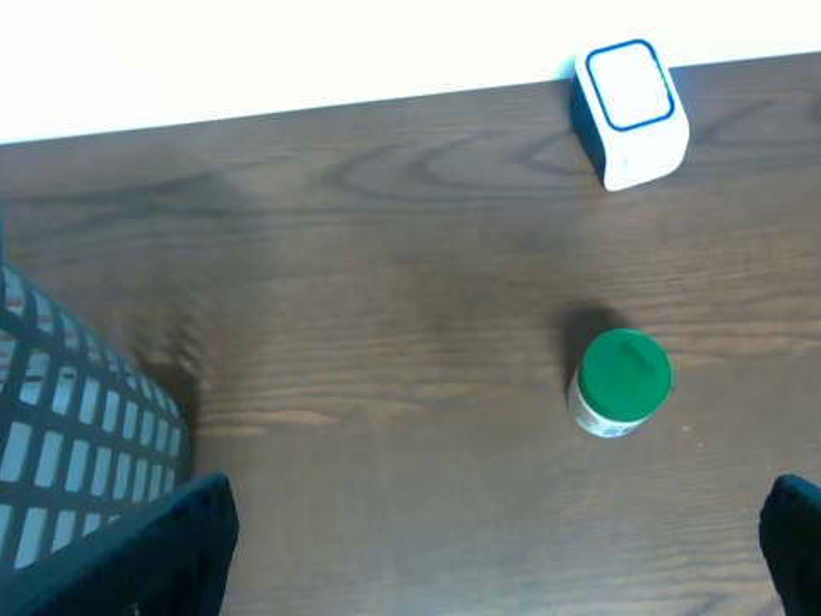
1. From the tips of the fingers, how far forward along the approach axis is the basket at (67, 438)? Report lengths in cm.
15.8 cm
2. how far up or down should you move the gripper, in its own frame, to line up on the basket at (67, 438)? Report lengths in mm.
116 mm down
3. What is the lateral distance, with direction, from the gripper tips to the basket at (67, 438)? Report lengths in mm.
224 mm left
